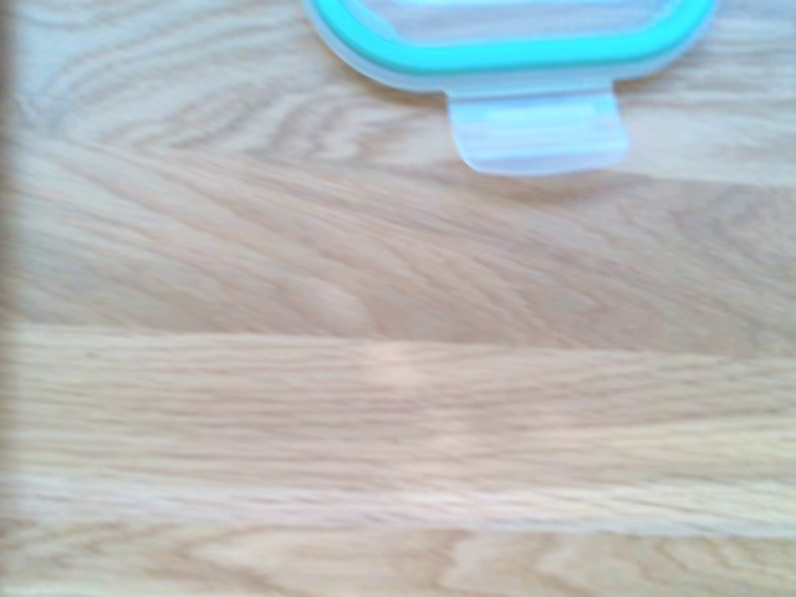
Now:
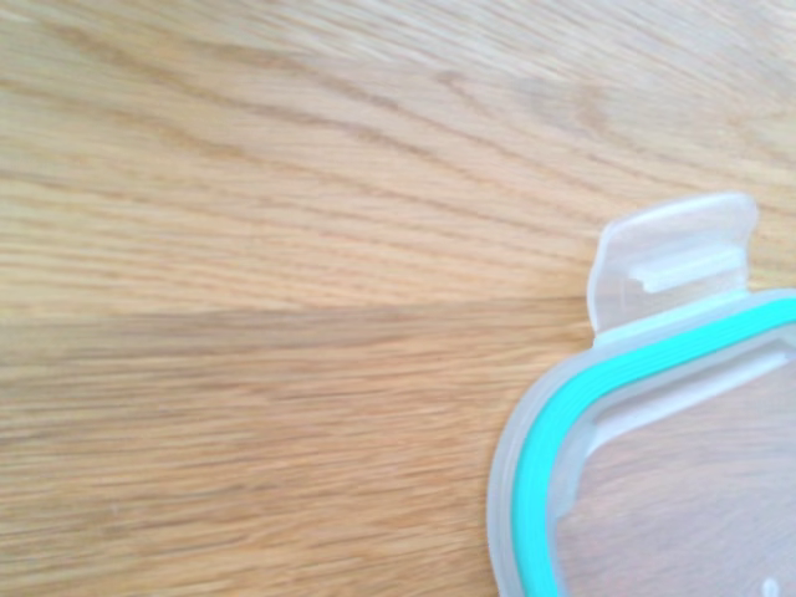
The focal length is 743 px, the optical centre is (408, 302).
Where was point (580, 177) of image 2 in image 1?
out of view
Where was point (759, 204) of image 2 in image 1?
out of view
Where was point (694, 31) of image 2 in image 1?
out of view
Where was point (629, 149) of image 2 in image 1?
out of view
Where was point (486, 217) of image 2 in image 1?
out of view
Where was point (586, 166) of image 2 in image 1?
out of view
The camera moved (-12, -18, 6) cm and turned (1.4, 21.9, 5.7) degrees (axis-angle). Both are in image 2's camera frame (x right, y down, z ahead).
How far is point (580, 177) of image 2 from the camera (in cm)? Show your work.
Same point in image 1: out of view, so can't triangulate
Depth ≈ 17.5 cm
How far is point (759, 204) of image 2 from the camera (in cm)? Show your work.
Same point in image 1: out of view, so can't triangulate
Depth ≈ 20.1 cm
